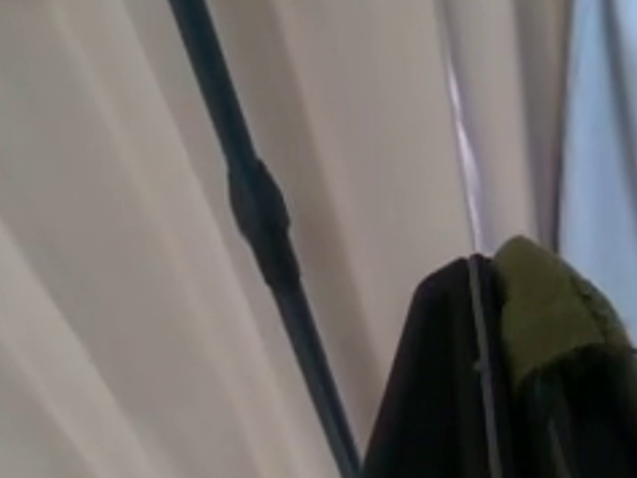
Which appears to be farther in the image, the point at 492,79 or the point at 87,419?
the point at 87,419

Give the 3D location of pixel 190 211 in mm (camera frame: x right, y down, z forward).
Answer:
(-112, -23, 817)

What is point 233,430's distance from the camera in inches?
42.71

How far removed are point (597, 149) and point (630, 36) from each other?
0.142 m

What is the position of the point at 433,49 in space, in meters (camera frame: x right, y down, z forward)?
(0.092, -0.150, 0.720)

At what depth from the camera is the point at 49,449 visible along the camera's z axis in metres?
1.111

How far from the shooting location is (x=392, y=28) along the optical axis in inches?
28.46

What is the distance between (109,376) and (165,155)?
0.928 feet

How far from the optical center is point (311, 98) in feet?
2.683

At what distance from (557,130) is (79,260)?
0.456m

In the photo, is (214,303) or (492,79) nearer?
(492,79)

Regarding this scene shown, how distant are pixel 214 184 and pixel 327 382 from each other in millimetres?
200

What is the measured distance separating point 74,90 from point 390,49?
26.2cm

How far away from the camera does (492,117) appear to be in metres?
0.750

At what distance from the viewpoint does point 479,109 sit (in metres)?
0.751

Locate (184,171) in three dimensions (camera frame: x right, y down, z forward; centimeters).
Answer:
(-11.0, -5.6, 78.0)

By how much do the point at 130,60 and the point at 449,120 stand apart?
25.8cm

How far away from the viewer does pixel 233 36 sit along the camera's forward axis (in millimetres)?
752

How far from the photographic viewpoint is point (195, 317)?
3.113 feet

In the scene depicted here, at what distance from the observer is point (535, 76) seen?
0.745 meters
